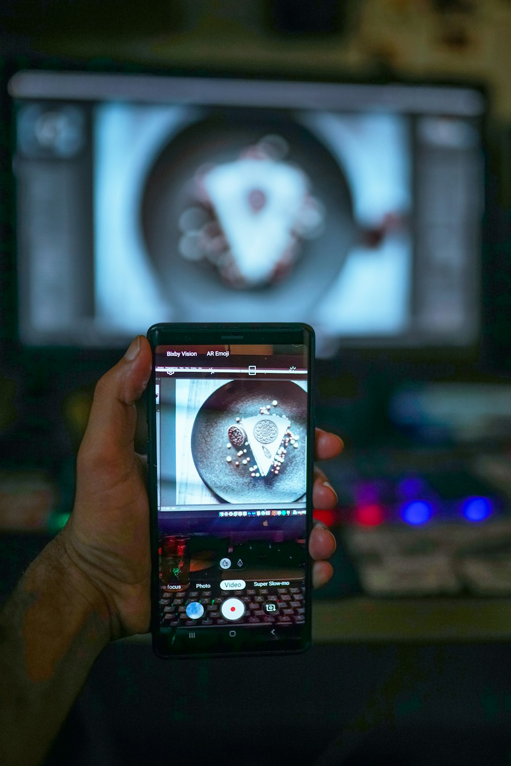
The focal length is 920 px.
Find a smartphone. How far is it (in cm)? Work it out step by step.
Location: (230, 487)
Edges: (230, 655), (232, 324)
Apparent size = sqrt((232 - 230)**2 + (655 - 324)**2) = 331 px
Actual size ~ 16.2 cm
Distance = focal length * actual size / apparent size = 920 * 16.2 / 331 = 45.0 cm
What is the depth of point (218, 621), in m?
0.448
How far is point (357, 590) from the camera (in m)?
0.523
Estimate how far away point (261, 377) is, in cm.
45.1
